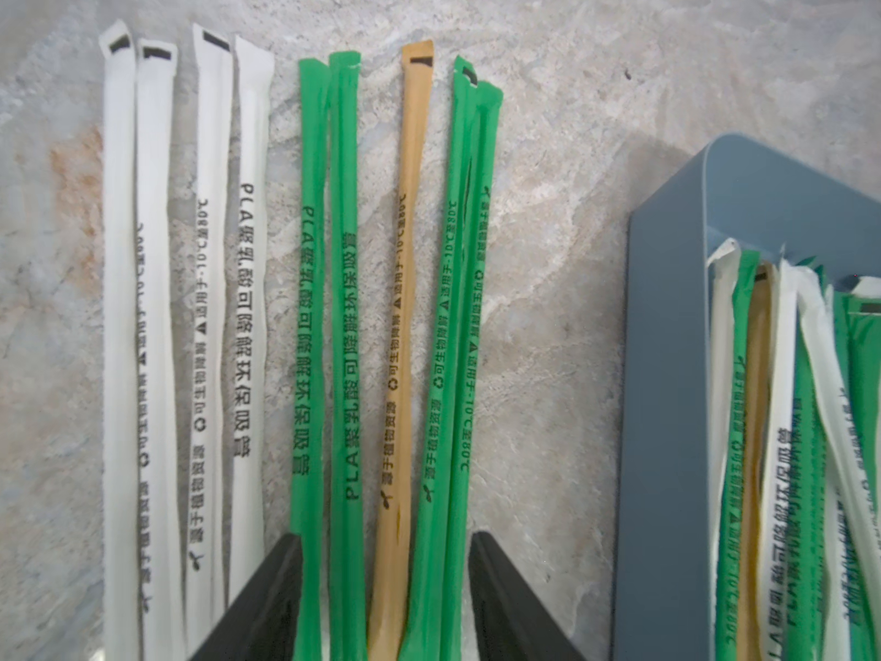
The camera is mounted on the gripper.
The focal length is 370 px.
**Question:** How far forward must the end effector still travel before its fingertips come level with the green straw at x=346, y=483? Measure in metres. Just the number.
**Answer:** 0.028

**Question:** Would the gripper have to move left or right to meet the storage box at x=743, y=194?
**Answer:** right

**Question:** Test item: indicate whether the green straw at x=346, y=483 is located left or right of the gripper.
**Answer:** left

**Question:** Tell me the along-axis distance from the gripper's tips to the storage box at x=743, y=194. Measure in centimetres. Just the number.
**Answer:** 12.4

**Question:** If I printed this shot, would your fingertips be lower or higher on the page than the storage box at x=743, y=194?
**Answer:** lower

